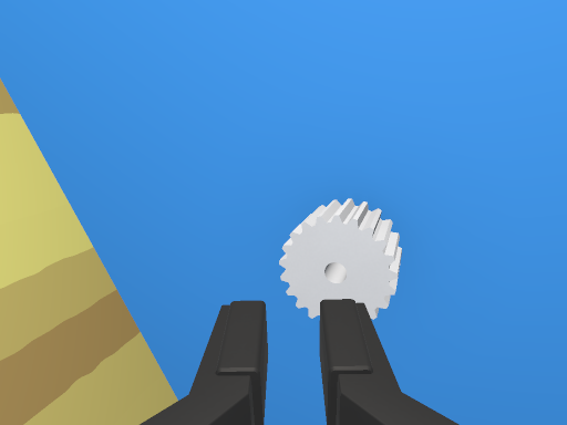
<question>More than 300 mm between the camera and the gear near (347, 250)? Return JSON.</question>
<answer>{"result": false}</answer>
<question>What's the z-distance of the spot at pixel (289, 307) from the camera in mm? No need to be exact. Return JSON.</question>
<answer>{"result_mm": 163}</answer>
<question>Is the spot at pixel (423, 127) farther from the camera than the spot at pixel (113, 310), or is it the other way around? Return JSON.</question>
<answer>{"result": "spot at pixel (113, 310)"}</answer>
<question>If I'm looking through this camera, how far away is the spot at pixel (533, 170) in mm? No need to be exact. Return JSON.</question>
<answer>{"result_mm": 124}</answer>
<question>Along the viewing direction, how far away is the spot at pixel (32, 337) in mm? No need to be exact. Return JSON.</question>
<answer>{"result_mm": 430}</answer>
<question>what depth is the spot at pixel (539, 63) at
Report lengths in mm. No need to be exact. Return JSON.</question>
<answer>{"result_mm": 117}</answer>
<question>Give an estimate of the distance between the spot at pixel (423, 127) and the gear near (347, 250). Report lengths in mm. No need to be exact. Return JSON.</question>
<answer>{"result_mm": 47}</answer>
